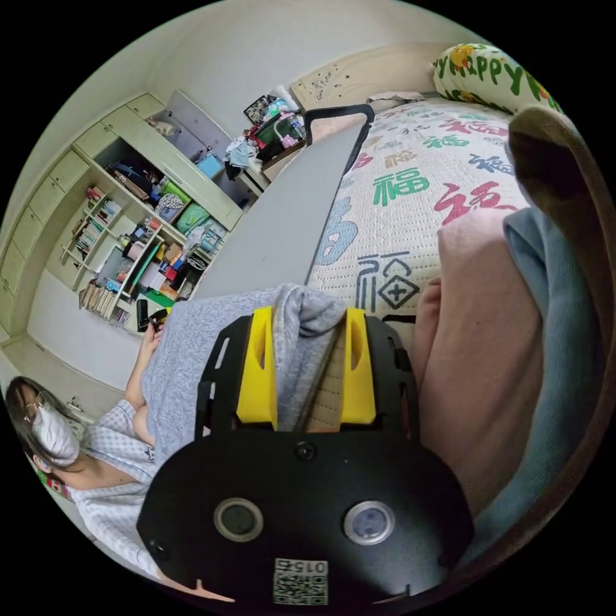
### Is distance camera to the spot at (464, 375) smaller than 2 inches? (Y/N)
N.

### Give me the direct distance from the spot at (436, 311) to the spot at (371, 171).
Around 15.3 inches.

### Find the difference in distance from the camera, the spot at (371, 171) versus the spot at (436, 311).
Around 8.2 inches.

### Work out how far the spot at (358, 274) is from the camera's viewpoint.
Around 8.5 inches.

### Which would the camera see as farther away: the spot at (239, 188) or the spot at (274, 439)?
The spot at (239, 188).

### How far back from the lens is the spot at (241, 471)?
Around 1.5 inches.

